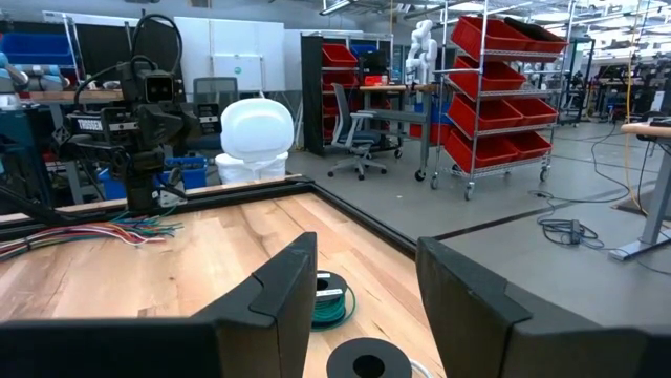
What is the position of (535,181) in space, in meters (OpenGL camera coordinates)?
(2.073, 0.101, -3.514)

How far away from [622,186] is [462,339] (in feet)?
13.82

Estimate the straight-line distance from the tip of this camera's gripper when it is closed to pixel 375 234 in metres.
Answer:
0.48

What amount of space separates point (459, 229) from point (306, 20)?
14.885ft

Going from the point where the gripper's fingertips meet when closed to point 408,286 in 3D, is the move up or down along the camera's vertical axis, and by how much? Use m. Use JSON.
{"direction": "down", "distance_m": 0.105}

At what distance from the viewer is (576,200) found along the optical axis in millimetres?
2962

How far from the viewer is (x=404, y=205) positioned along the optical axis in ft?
9.62

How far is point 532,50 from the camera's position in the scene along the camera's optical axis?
2.94 meters

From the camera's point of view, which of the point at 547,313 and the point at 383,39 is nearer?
the point at 547,313

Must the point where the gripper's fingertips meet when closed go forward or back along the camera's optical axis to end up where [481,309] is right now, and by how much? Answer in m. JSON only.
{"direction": "back", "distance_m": 0.042}

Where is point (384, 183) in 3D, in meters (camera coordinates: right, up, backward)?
(0.496, 0.080, -3.553)

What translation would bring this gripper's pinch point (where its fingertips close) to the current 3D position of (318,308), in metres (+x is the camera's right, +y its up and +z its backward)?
(-0.032, -0.115, -0.276)

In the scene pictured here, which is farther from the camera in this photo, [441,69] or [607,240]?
[441,69]

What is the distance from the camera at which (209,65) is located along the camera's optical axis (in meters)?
4.32

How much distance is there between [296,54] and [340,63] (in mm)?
946

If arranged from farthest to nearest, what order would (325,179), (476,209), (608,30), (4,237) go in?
(608,30), (325,179), (476,209), (4,237)

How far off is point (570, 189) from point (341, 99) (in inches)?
97.04

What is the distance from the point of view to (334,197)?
2.440 ft

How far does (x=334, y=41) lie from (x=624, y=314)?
15.293 ft

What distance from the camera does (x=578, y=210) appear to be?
2.73 metres

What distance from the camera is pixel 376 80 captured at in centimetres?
414.0

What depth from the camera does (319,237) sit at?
58.6 cm

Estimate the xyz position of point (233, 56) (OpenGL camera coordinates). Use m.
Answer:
(-1.386, 1.799, -4.511)

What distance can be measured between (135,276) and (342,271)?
0.29 meters

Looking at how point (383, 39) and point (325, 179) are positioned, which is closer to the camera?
point (325, 179)

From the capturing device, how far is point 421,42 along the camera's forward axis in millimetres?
3264

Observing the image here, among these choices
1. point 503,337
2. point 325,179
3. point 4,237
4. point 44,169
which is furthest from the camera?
point 325,179
